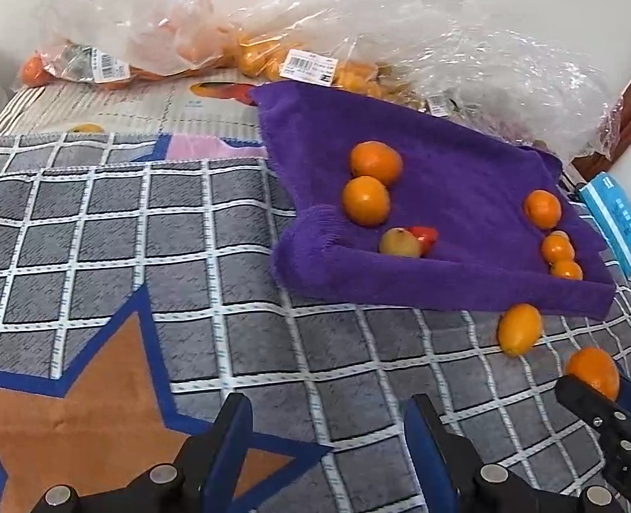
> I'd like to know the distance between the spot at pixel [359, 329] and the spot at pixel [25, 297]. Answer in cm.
19.1
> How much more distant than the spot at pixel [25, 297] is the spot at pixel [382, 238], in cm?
7.7
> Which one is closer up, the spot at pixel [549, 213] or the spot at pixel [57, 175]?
spot at pixel [57, 175]
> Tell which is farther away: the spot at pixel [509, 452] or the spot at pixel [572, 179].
spot at pixel [572, 179]
